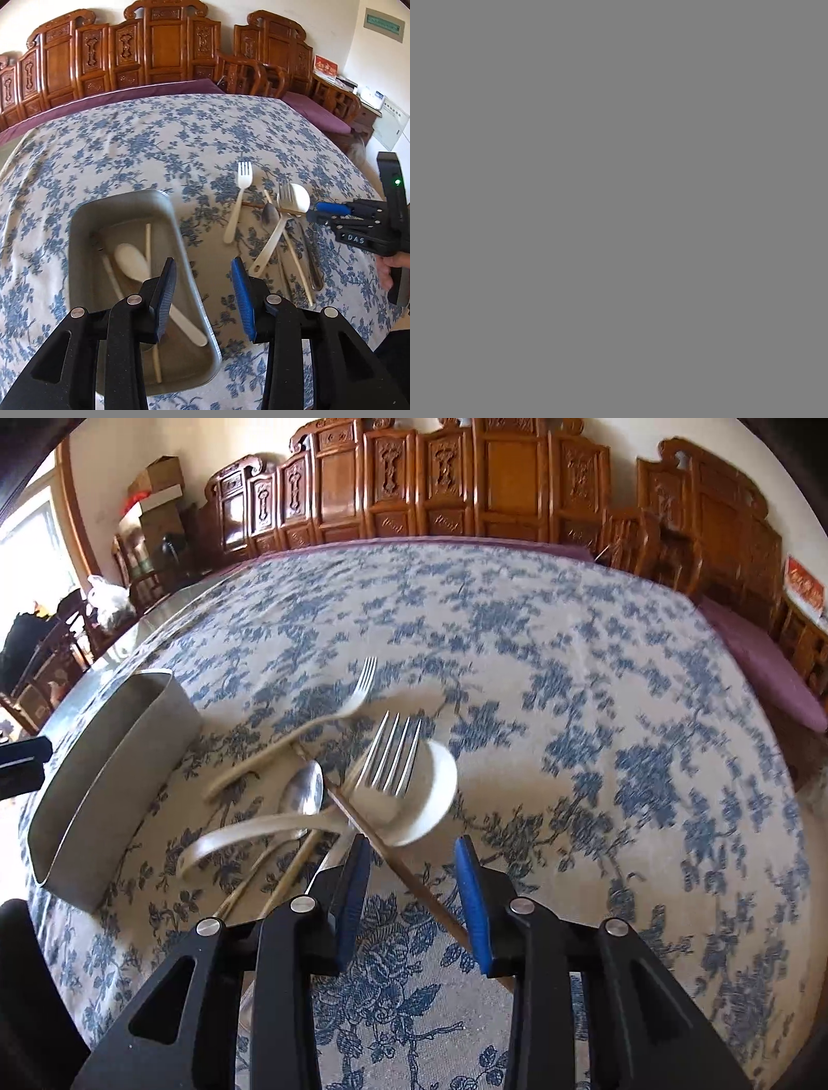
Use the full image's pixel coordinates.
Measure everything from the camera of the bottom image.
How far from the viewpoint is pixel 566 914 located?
12.2 centimetres

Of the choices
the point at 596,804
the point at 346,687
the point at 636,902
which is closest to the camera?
the point at 636,902

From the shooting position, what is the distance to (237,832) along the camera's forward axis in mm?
139

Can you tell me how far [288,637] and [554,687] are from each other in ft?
0.867

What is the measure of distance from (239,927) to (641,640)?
1.251ft

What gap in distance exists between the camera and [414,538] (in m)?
0.945

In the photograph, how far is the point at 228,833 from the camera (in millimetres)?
139

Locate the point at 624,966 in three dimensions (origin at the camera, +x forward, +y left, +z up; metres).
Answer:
(0.049, -0.048, -0.045)

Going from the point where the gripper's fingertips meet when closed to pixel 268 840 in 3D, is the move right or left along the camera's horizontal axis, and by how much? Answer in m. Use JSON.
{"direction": "left", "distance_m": 0.081}

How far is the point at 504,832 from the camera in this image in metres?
0.152

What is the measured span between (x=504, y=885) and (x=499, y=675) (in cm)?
17.6

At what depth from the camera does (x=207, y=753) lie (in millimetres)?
211

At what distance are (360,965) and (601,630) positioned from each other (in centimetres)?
34.3

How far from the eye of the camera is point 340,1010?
0.106 metres

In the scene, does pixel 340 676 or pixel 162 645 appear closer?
pixel 340 676

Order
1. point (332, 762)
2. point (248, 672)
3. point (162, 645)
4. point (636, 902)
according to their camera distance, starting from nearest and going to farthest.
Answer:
point (636, 902) < point (332, 762) < point (248, 672) < point (162, 645)

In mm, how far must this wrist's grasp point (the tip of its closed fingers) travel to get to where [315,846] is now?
58

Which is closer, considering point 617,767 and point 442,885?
point 442,885

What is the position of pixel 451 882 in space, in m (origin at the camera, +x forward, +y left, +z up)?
(0.140, -0.018, -0.053)

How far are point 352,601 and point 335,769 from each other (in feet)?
0.816

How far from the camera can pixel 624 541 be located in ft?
1.650

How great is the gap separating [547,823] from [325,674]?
201mm

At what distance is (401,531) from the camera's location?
3.278 feet

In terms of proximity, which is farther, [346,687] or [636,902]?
[346,687]

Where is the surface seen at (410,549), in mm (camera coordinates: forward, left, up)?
(476, 2, 392)

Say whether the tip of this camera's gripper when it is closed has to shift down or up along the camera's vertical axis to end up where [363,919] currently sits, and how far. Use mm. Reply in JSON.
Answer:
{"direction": "down", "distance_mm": 33}

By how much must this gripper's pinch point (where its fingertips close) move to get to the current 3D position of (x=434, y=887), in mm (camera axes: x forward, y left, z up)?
(10, -9, -19)
